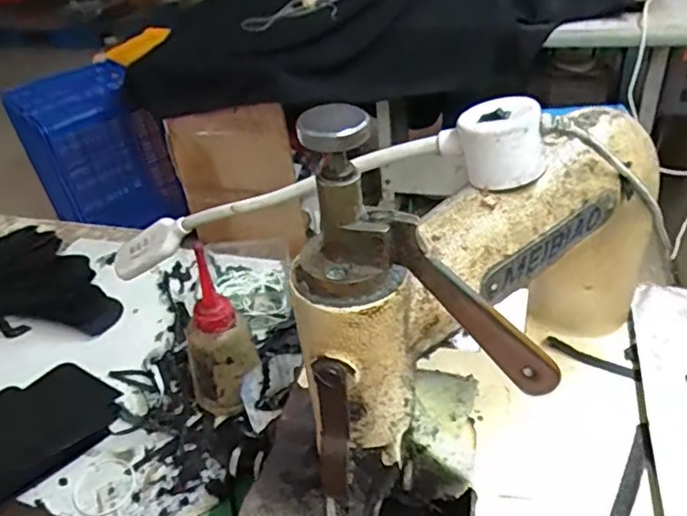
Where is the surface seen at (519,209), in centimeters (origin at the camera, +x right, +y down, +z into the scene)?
(8.6, -2.4, 28.5)

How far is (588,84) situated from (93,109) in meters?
1.602

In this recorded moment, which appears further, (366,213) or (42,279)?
(42,279)

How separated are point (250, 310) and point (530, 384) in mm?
434

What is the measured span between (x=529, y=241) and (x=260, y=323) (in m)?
0.420

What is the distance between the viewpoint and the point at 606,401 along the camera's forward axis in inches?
14.59

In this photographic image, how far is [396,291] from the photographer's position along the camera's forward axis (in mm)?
227

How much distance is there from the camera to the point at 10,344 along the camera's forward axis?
0.663 m

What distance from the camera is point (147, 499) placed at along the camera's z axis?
50.2cm

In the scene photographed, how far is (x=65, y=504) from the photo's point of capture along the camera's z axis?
1.651ft

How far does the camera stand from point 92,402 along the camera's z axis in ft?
1.871

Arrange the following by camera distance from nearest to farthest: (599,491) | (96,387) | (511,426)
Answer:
(599,491), (511,426), (96,387)

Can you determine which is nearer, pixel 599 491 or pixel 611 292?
pixel 599 491

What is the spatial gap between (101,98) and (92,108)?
0.064 metres

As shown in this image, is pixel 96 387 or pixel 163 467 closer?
pixel 163 467

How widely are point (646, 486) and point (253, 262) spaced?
20.73 inches

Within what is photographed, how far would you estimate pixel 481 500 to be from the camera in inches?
12.91

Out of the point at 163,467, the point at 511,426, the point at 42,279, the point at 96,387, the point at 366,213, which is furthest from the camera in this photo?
the point at 42,279

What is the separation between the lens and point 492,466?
34.2 cm

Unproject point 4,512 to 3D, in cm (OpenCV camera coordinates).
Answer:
(-27.9, 21.0, 49.8)

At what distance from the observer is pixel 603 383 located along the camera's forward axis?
1.253ft

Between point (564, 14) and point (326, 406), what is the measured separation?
156.9 cm

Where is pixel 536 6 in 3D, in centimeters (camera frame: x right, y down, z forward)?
(49.4, -64.0, 148.5)
